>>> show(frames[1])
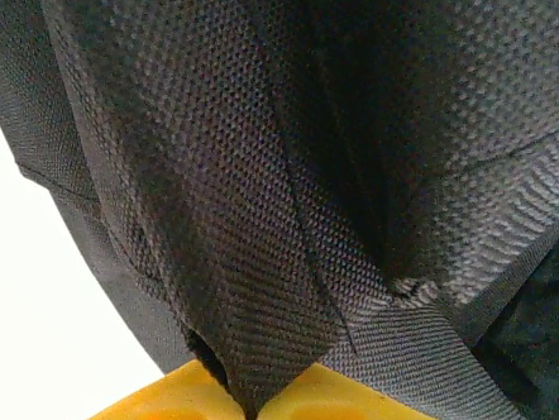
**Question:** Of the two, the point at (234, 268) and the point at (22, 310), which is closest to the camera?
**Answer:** point at (234, 268)

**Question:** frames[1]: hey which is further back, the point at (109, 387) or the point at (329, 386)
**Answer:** point at (109, 387)

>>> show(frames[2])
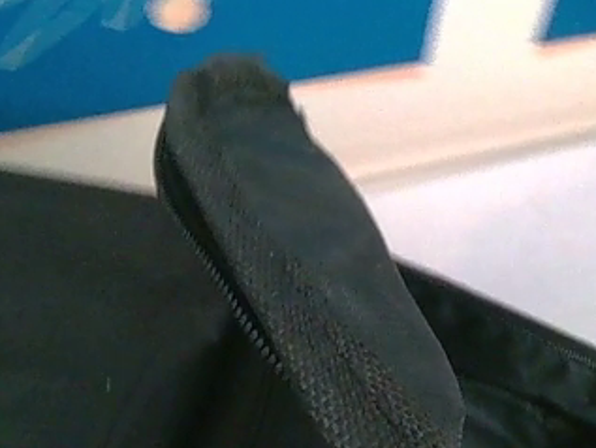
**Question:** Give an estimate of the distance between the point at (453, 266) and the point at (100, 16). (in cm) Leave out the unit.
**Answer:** 37.4

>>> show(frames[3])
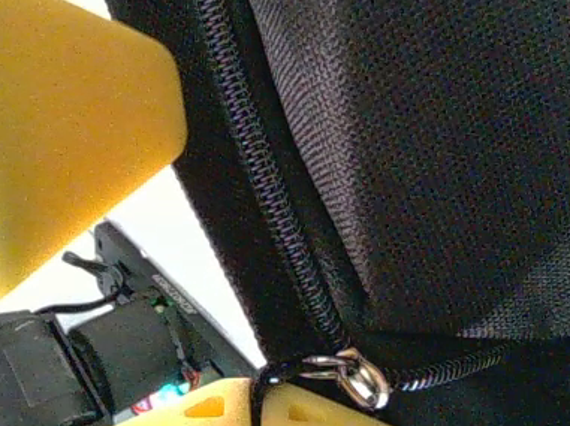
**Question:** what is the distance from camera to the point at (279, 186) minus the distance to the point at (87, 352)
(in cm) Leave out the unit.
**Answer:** -26.8

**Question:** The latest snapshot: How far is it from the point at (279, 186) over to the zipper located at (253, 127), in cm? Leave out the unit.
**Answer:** 1.0

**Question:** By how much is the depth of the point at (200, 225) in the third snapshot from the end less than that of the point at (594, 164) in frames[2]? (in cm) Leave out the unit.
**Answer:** 74.0

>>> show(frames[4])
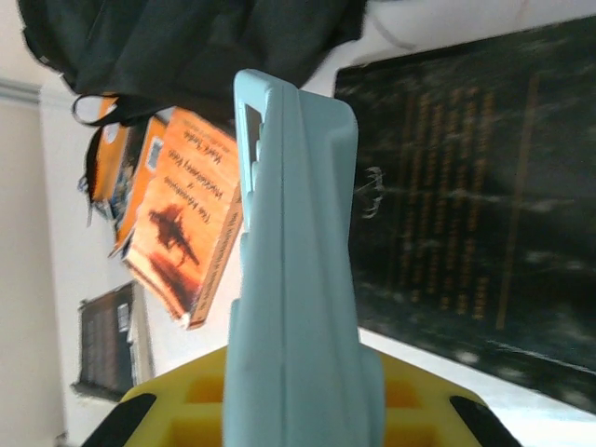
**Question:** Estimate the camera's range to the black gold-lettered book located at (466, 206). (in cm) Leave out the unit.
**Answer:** 16.2

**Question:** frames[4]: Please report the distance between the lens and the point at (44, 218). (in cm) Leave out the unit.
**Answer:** 77.6

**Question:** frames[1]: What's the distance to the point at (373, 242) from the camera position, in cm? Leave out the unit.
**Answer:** 7.5

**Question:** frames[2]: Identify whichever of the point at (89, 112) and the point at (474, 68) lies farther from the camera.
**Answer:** point at (474, 68)

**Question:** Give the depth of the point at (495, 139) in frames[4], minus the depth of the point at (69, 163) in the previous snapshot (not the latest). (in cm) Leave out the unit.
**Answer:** 9.3

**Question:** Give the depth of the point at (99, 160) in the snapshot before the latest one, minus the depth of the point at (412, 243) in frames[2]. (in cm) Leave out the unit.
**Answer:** -64.7

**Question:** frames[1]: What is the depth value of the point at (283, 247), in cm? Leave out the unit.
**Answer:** 6.9

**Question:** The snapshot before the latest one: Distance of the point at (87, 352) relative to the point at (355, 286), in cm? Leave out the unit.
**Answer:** 30.4

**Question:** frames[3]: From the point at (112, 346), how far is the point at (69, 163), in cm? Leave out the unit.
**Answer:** 31.8

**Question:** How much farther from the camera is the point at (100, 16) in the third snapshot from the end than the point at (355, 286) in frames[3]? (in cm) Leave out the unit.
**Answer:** 45.6

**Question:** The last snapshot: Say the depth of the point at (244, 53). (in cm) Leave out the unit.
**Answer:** 21.2

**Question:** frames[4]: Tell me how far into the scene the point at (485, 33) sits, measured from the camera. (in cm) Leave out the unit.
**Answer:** 17.0

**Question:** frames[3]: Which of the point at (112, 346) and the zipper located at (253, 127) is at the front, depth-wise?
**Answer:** zipper located at (253, 127)

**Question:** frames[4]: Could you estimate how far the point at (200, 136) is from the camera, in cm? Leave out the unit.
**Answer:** 29.8

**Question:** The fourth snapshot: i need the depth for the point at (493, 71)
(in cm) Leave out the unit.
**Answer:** 15.6

